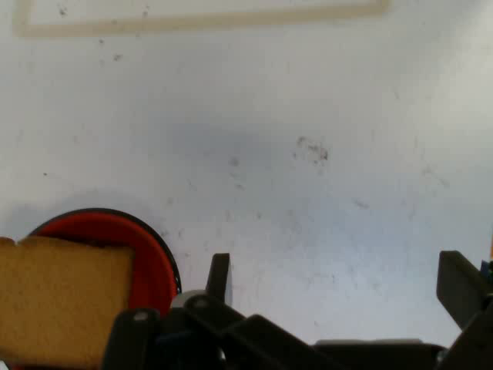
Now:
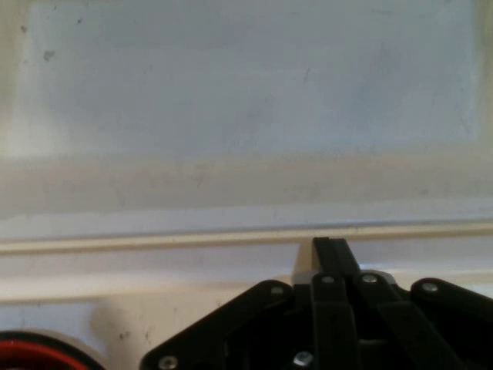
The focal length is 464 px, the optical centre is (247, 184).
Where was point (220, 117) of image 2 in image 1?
[228, 85]
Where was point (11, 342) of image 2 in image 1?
[93, 212]
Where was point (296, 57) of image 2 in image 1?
[279, 47]
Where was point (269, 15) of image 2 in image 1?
[262, 21]
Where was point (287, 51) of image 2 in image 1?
[274, 43]
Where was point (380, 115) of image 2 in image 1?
[336, 82]
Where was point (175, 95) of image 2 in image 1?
[198, 72]
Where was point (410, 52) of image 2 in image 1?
[357, 42]
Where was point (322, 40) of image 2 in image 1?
[297, 36]
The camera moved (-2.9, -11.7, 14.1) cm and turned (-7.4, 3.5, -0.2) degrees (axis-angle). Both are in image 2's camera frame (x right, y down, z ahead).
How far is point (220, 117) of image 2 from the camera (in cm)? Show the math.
In image 1: (228, 85)
Lens distortion: small
Without the rotation = (228, 85) rotated by (7.4, -3.5, 0.2) degrees = (199, 19)
Shift in y = 19 - 117 = -98 px
Pixels from centre = 19 - 184 = -165 px
Depth = (focal length × move down - pixels from centre × move ahead) / shift = (464 × (-11.7) - (-165) × 14.1) / (-98) = (-5428.8 - (-2326.5)) / (-98) = -3102.3 / (-98) = 31.7 cm
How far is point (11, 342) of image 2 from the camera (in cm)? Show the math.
In image 1: (93, 212)
Lens distortion: small
Without the rotation = (93, 212) rotated by (7.4, -3.5, 0.2) degrees = (61, 151)
Shift in y = 151 - 342 = -191 px
Pixels from centre = 151 - 184 = -33 px
Depth = (focal length × move down - pixels from centre × move ahead) / shift = (464 × (-11.7) - (-33) × 14.1) / (-191) = (-5428.8 - (-465.3)) / (-191) = -4963.5 / (-191) = 26.0 cm
